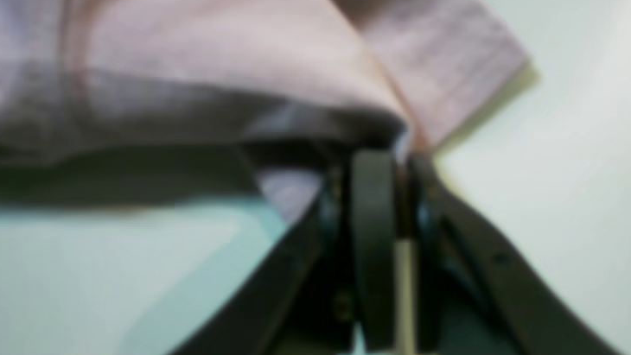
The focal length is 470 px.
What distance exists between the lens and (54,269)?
14.5cm

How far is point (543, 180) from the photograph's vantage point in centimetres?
13.6

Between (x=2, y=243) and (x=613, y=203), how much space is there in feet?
0.584

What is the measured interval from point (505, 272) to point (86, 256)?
0.119 meters

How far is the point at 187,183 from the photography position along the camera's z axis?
147 mm

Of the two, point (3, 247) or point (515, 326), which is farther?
point (3, 247)

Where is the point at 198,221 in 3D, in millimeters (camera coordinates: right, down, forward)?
(-33, 13, 145)

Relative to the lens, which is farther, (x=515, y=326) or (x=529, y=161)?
(x=529, y=161)

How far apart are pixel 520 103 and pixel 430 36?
0.035 meters

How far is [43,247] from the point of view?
0.146 metres

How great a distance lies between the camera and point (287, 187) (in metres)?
0.128

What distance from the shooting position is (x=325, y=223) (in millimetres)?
93

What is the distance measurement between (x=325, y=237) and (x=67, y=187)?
0.093 m

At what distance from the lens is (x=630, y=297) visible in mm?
126

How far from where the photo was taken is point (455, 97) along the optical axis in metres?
0.132

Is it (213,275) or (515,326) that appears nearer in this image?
(515,326)

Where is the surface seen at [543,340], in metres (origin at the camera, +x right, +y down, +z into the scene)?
(0.031, 0.022, 0.058)
